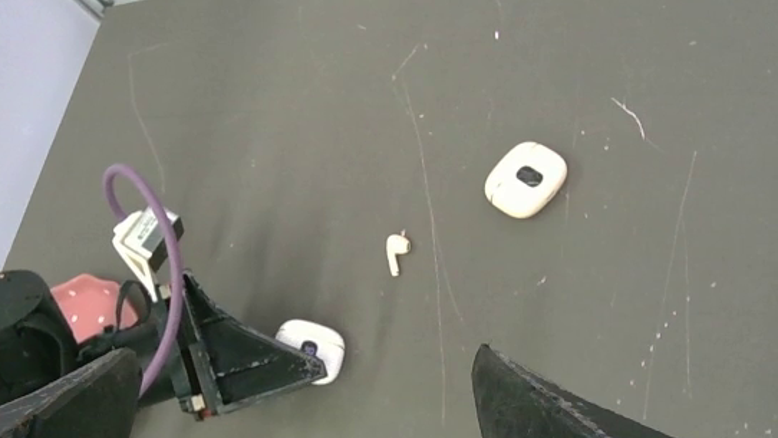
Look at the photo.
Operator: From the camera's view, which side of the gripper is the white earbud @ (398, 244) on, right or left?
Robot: right
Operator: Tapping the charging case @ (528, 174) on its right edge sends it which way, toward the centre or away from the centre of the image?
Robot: toward the centre
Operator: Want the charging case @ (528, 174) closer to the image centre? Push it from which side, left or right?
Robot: right
